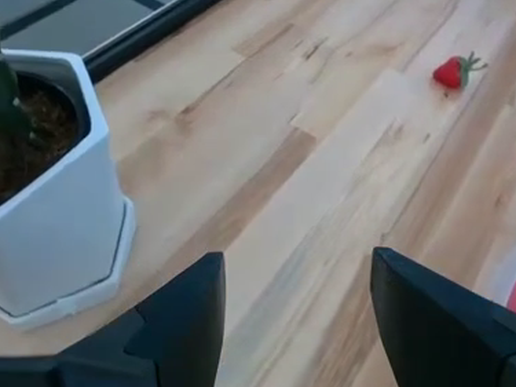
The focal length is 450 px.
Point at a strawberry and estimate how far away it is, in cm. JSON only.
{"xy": [450, 76], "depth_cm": 49.9}
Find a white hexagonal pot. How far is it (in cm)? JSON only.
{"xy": [32, 255], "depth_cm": 24.0}
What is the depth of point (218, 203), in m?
0.39
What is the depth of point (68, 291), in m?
0.30
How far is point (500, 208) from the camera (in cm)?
41.0
